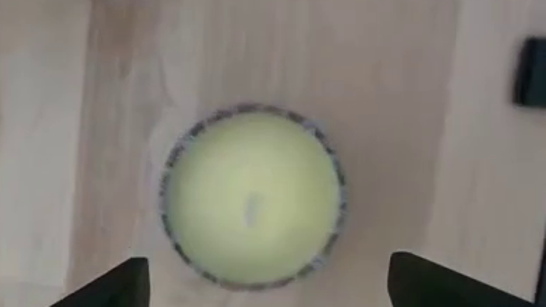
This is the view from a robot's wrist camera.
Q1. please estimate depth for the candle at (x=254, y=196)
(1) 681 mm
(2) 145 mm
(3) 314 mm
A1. 2

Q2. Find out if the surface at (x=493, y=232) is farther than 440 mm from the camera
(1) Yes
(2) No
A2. 2

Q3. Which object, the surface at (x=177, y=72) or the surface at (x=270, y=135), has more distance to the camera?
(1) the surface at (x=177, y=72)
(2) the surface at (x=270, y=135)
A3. 1

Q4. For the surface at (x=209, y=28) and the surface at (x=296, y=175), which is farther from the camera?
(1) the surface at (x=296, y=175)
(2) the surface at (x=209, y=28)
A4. 2

